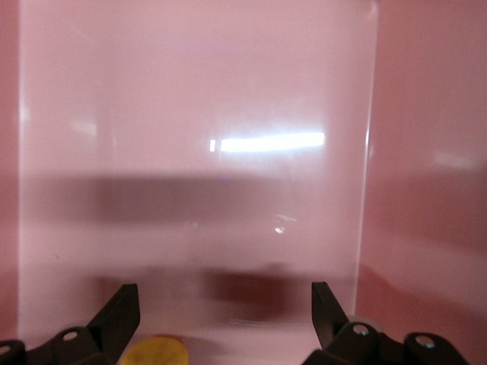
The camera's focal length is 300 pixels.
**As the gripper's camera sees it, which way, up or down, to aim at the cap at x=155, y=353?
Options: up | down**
down

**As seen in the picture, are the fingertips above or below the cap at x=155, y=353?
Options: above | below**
above

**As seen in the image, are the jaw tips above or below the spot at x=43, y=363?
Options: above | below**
above

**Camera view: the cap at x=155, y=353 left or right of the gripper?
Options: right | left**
left

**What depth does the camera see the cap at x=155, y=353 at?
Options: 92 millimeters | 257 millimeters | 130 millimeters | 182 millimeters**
182 millimeters

